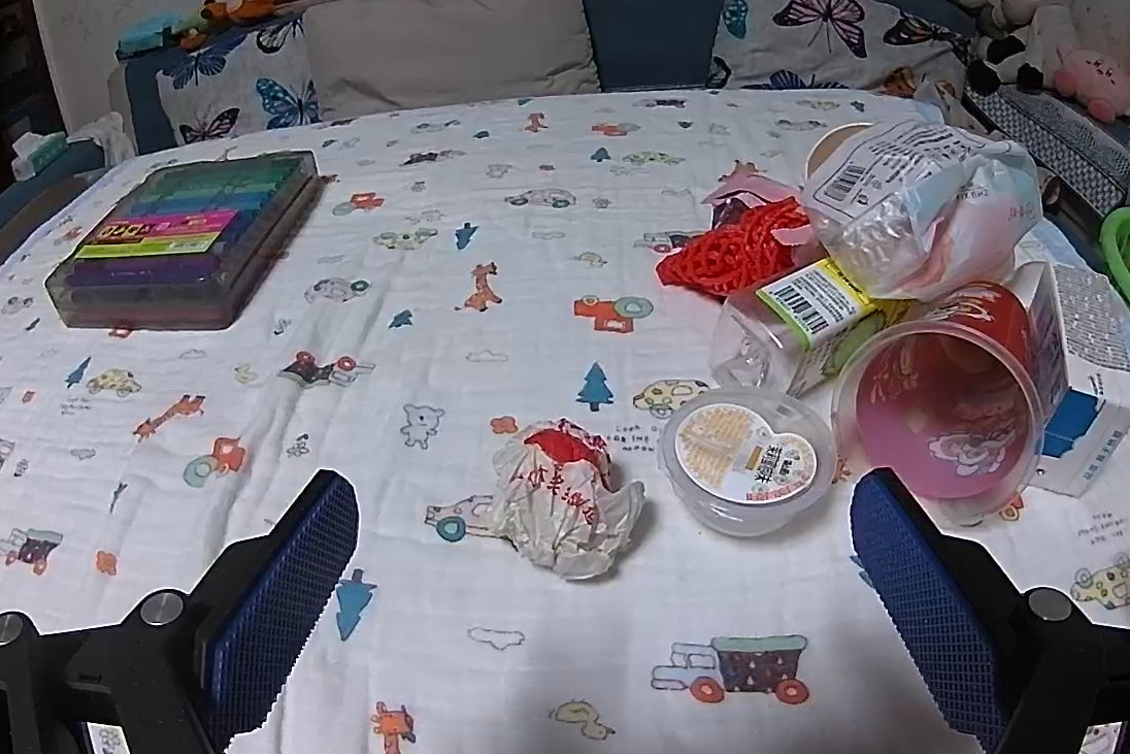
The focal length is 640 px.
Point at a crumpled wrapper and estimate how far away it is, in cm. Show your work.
Location: (566, 512)
Endpoints: (493, 462), (631, 534)
Apparent span = √((631 − 493)² + (534 − 462)²) = 156 px
Real span ≈ 5.7 cm
Distance = focal length × real span / apparent span = 640 × 5.7 / 156 = 23.4 cm
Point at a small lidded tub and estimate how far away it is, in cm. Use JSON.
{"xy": [746, 462], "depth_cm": 23.4}
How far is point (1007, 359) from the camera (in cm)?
19.0
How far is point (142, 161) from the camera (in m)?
0.660
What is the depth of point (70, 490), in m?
0.249
